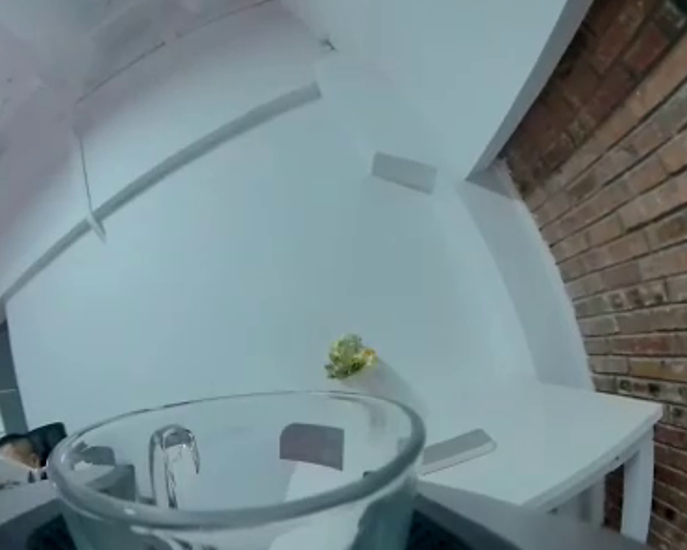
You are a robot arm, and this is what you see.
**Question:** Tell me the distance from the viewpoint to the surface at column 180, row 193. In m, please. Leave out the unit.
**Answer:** 1.101

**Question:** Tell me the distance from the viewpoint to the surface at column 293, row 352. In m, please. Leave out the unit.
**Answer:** 0.946

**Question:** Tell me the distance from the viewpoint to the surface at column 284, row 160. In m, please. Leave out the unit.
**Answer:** 1.137

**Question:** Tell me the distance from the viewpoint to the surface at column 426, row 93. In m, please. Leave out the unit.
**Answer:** 0.877

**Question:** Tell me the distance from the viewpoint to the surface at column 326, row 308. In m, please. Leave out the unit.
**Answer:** 0.989

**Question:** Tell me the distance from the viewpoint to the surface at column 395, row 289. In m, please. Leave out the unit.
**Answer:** 1.012

